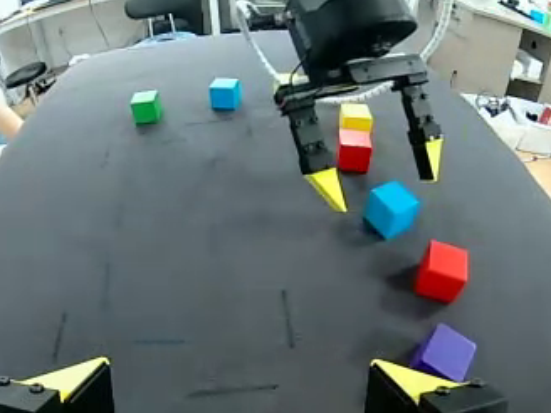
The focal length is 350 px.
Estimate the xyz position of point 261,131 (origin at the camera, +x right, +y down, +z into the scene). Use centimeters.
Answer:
(-1.5, -8.4, 39.0)

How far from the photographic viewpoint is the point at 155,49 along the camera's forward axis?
0.625 m

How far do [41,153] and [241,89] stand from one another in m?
0.280

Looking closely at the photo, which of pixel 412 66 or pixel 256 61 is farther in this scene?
pixel 256 61

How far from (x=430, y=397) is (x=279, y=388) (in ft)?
0.480

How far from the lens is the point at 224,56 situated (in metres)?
0.570

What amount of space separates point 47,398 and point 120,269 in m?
0.206

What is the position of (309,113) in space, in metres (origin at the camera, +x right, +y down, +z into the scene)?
(0.027, -0.071, 0.265)

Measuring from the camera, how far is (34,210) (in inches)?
11.82

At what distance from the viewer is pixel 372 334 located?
0.721ft

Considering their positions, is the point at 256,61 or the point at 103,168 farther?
the point at 256,61

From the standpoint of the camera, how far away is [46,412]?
0.186ft

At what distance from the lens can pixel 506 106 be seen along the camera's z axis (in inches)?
66.94

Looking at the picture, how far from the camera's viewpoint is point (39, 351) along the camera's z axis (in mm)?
196

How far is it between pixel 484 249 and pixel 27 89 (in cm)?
264.7

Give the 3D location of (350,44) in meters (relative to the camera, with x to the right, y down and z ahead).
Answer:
(0.053, -0.112, 0.224)

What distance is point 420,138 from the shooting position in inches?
11.14

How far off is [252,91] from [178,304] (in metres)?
0.325

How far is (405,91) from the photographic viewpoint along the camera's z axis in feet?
0.915

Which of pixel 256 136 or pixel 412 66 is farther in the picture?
pixel 256 136

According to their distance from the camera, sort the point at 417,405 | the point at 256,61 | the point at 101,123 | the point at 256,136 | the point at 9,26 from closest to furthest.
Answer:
the point at 417,405 → the point at 256,136 → the point at 101,123 → the point at 256,61 → the point at 9,26

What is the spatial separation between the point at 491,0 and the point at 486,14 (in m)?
0.900

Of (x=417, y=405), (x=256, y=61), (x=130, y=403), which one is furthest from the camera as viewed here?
(x=256, y=61)
